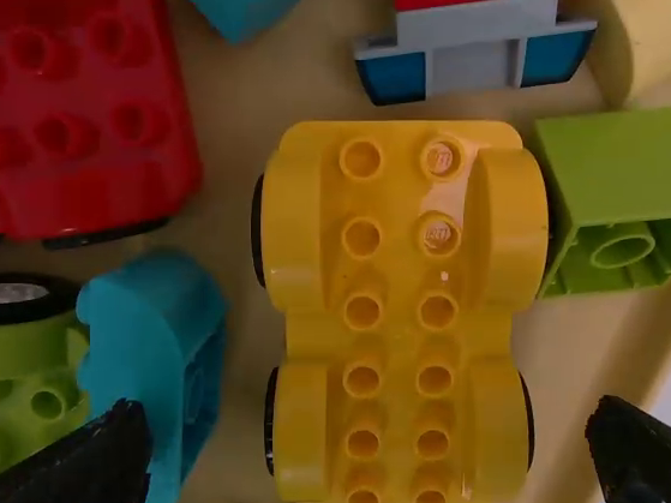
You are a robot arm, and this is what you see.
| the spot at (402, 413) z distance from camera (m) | 0.109 |
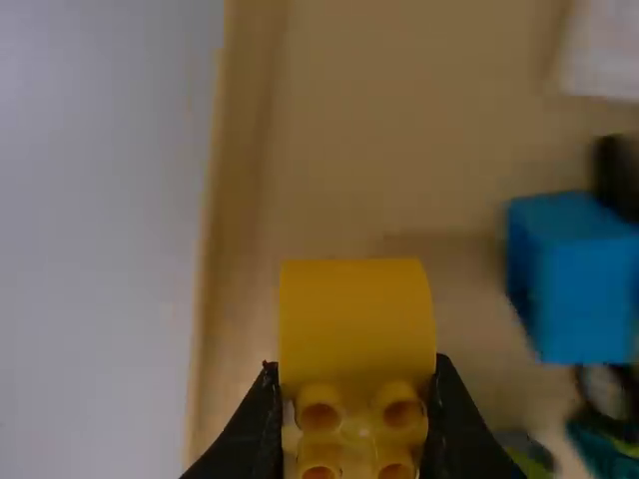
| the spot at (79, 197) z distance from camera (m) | 0.115 |
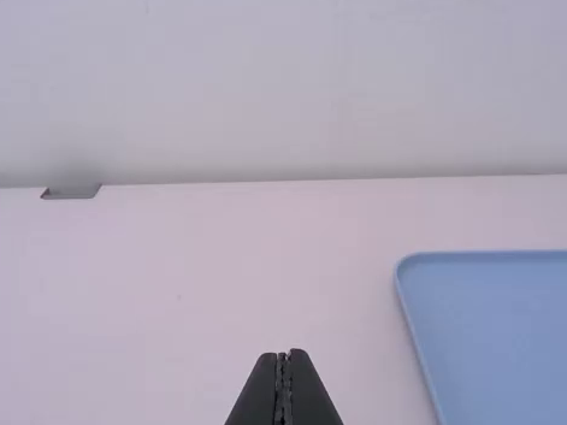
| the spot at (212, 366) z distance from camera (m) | 0.340 |
